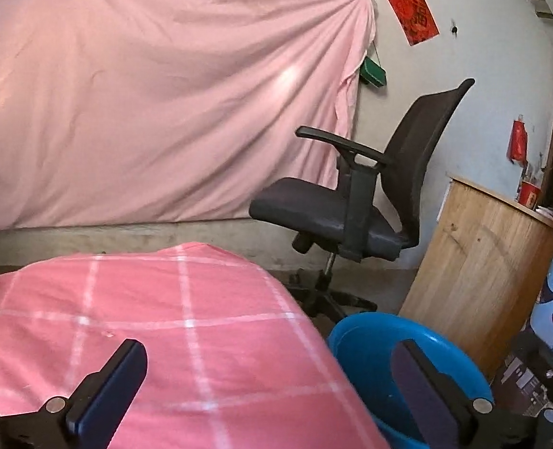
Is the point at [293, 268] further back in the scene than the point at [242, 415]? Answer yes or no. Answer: yes
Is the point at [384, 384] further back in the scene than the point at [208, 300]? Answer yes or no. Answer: yes
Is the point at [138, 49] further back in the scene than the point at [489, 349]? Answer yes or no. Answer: yes
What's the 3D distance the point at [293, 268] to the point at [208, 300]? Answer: 122.3 cm
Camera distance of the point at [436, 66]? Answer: 135.5 cm
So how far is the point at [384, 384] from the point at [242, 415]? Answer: 38.0 cm
